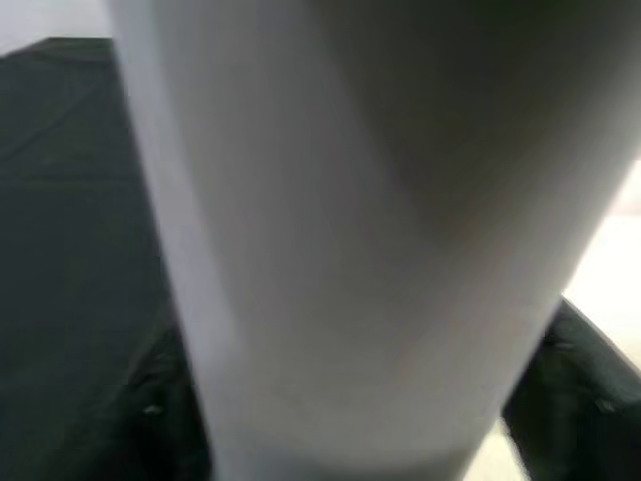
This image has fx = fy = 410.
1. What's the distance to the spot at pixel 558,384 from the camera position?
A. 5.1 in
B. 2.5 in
B.
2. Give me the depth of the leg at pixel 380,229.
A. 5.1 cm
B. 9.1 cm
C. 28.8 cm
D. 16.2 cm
A.
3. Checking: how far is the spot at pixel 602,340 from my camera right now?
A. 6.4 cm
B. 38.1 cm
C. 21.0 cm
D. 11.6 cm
A.
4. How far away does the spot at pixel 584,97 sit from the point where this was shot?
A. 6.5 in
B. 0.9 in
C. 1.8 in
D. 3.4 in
C.
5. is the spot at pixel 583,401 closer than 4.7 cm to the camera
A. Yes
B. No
B.
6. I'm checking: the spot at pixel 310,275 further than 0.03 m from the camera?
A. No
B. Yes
B.
